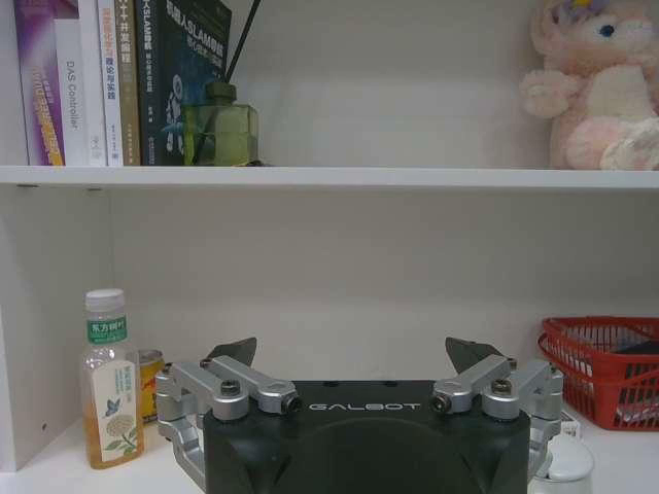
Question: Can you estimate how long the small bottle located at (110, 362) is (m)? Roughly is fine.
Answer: ~0.21 m

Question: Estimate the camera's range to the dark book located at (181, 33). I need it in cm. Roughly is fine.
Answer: ~51 cm

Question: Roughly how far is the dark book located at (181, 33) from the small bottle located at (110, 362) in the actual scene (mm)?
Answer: ~410 mm

